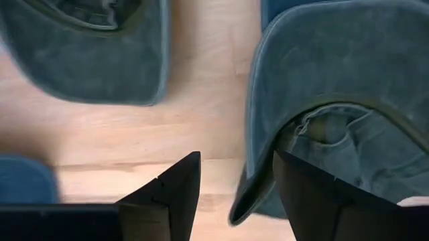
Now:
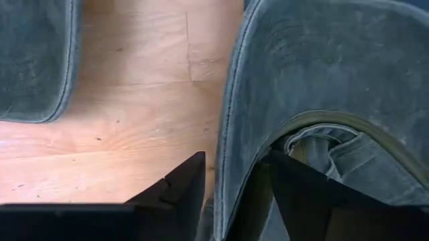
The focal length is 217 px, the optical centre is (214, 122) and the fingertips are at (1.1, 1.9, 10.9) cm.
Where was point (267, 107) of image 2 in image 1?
[284, 94]
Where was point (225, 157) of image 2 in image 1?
[250, 129]
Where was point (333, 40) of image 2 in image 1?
[344, 37]
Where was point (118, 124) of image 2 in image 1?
[189, 106]
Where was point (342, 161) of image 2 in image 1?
[358, 133]
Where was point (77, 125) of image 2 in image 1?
[166, 107]
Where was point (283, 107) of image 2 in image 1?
[299, 93]
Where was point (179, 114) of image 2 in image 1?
[228, 98]
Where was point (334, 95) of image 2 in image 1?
[346, 81]
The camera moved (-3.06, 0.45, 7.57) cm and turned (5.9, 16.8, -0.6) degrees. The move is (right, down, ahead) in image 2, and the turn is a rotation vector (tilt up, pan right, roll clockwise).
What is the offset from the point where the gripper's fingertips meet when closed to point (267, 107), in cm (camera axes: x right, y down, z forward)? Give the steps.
In image 1: (284, 94)
Lens distortion: small
Without the rotation = (284, 94) rotated by (-5.9, -16.8, 0.6) degrees = (218, 118)
Disparity in x = 218 - 267 = -49 px
Pixels from centre = 218 - 214 = 4 px
Depth = (focal length × move right - pixels from centre × move ahead) / disparity = (217 × (-3.06) - 4 × 7.57) / (-49) = (-664.02 - 30.28) / (-49) = -694.3 / (-49) = 14.2 cm
Right of the camera = (x - centre x) × depth / focal length = (267 - 214) × 14.2 / 217 = 3.5 cm
Down from the camera = (y - centre y) × depth / focal length = (107 - 122) × 14.2 / 217 = -1.0 cm
From the fingertips = (right, down, depth) - fingertips = (3.5, -1.0, 14.2) - (1.1, 1.9, 10.9) = (2.4, -2.9, 3.3) cm
Would the fingertips close on that exact spot? no
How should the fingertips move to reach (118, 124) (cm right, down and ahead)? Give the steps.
In image 1: (189, 106)
Lens distortion: small
Without the rotation = (189, 106) rotated by (-5.9, -16.8, 0.6) degrees = (120, 128)
Disparity in y = 128 - 124 = 4 px, too small to triangulate
Depth by eye ≈ 17.0 cm
Right of the camera = (x - centre x) × depth / focal length = (118 - 214) × 17.0 / 217 = -7.5 cm
Down from the camera = (y - centre y) × depth / focal length = (124 - 122) × 17.0 / 217 = 0.2 cm
From the fingertips = (right, down, depth) - fingertips = (-7.5, 0.2, 17.0) - (1.1, 1.9, 10.9) = (-8.6, -1.7, 6.1) cm
Would the fingertips close on that exact spot? no
